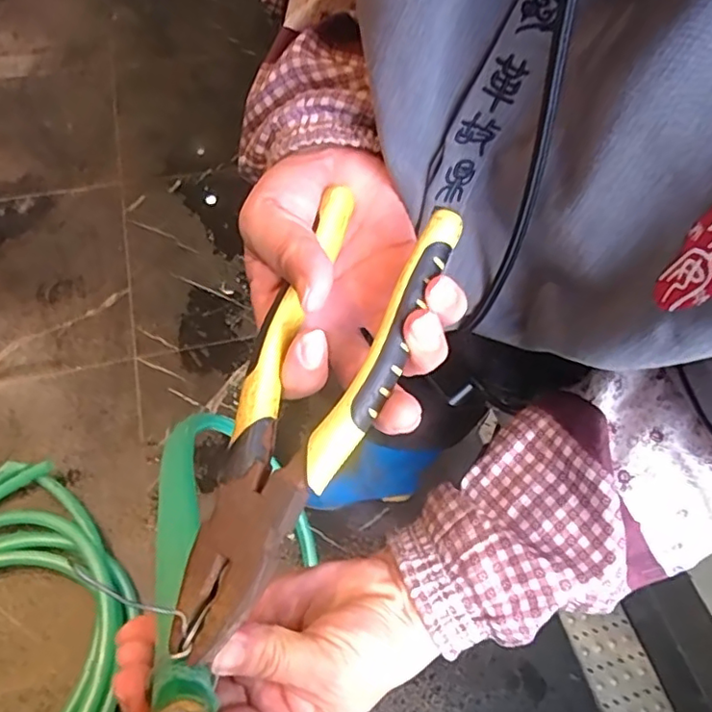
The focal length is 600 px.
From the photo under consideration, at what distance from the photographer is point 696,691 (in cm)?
94.8

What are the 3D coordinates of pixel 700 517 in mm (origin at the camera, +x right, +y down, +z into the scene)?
(154, 72, 266)

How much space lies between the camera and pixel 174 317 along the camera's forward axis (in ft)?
4.595

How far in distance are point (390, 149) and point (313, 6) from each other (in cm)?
11.5

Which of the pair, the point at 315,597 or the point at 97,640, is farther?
the point at 97,640

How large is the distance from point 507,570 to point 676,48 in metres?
0.203

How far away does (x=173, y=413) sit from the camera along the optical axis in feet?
4.098

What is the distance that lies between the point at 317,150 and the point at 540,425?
169 millimetres

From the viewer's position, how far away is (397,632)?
260mm

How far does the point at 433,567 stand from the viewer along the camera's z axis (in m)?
0.275

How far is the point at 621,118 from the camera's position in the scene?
0.617 ft

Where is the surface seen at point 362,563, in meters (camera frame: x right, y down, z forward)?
(0.003, 0.098, 0.283)

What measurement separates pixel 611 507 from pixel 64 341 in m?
1.320

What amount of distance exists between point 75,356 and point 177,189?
23.12 inches

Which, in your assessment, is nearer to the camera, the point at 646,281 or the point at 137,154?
the point at 646,281

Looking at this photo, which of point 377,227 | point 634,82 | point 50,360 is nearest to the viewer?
point 634,82

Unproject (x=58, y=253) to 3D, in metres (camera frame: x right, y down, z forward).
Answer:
(-0.736, -0.253, 1.474)

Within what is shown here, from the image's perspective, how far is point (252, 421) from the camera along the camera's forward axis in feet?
0.761

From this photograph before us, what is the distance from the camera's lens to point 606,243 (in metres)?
0.232

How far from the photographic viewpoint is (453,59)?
0.747ft

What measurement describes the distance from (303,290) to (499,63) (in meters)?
0.114

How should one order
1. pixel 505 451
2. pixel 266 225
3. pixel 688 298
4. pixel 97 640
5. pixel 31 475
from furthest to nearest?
pixel 31 475
pixel 97 640
pixel 505 451
pixel 266 225
pixel 688 298

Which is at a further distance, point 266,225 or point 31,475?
point 31,475
